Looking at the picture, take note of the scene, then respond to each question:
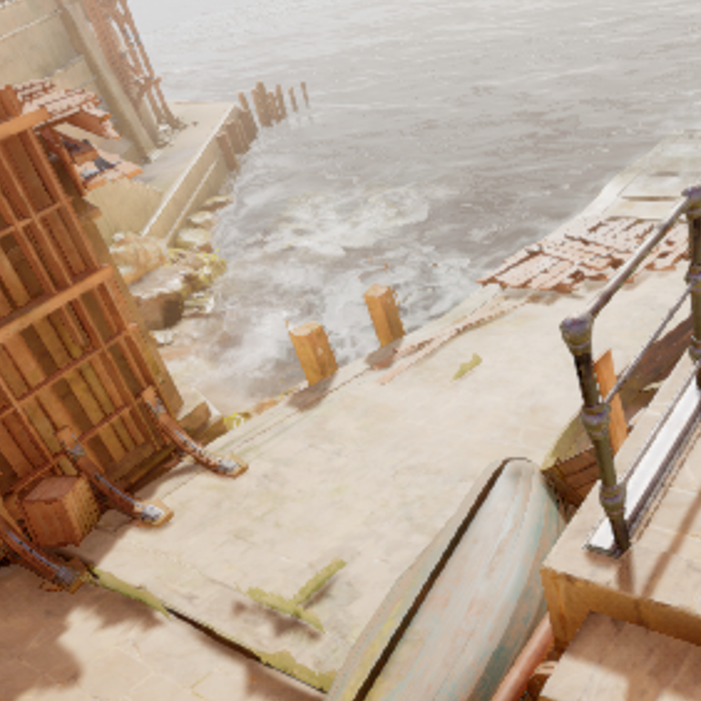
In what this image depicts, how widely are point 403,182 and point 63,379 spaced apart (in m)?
21.0

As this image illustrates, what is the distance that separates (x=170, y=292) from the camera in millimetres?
21628

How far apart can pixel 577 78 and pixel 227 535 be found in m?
32.0

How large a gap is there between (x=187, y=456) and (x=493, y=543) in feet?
19.4

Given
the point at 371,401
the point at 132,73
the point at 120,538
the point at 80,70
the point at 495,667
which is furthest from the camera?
the point at 132,73

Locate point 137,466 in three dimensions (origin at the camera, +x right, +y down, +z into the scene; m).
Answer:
(-2.85, 1.64, 11.18)

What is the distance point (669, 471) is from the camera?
3179 millimetres

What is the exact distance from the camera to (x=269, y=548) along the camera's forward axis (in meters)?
9.05

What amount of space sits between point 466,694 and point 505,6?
5619 cm

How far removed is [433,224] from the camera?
2498 centimetres

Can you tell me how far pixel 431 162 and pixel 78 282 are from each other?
22595mm

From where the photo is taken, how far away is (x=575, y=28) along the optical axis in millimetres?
44152

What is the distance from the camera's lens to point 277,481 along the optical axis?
1043cm

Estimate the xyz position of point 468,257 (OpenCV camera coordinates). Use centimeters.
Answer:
(339, -250, 2239)

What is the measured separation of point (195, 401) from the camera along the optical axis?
473 inches

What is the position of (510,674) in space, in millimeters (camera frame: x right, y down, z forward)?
(1082, 2185, 5036)

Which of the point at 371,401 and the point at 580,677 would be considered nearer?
the point at 580,677

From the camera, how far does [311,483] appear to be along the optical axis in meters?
10.2

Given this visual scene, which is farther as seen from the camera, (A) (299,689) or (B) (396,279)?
(B) (396,279)

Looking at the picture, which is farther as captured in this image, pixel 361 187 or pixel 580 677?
pixel 361 187

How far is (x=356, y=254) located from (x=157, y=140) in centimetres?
1336

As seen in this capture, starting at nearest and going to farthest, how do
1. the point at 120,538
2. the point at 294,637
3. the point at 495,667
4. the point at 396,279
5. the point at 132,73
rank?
the point at 495,667 < the point at 294,637 < the point at 120,538 < the point at 396,279 < the point at 132,73

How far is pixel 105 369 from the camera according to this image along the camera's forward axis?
35.7 feet
